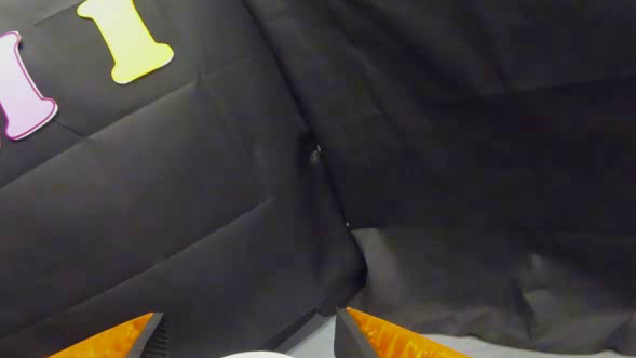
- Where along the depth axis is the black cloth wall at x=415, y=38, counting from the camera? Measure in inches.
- It's roughly 23.7 in from the lens.
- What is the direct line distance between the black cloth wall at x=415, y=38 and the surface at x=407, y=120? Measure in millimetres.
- Straight line: 199 mm.
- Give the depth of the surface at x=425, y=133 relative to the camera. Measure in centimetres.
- Somewhere near 70.8 cm.
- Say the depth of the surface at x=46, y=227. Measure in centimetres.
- Roughly 60.6 cm from the viewpoint.
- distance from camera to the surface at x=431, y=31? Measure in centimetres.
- Depth: 57.1 cm.
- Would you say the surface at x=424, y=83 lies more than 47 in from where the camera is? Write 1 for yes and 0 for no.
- 0
